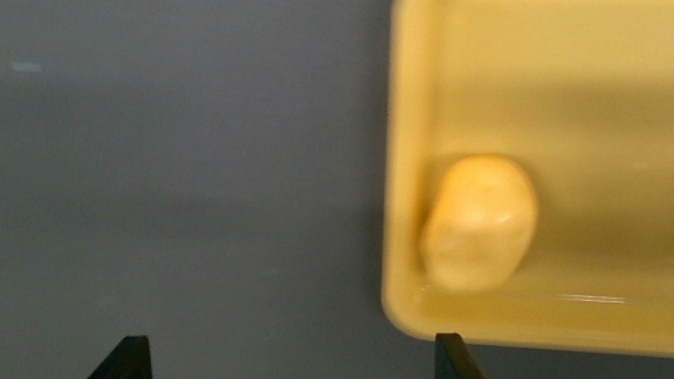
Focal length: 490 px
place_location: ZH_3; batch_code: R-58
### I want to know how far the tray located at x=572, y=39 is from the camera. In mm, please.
299 millimeters.

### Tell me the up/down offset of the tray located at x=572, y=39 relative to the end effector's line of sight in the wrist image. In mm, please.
Up: 138 millimeters.

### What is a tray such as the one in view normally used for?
It is normally used for holding or carrying items.

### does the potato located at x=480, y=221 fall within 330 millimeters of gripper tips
Yes.

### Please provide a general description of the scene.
A yellow tray holding a rounded, yellowish object that resembles a potato sits on a plain dark grey surface. Two dark gripper tips are visible at the bottom edge, and the image is somewhat blurred.

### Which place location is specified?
The location is ZH_3.

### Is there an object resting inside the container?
Yes, a single object rests inside it.

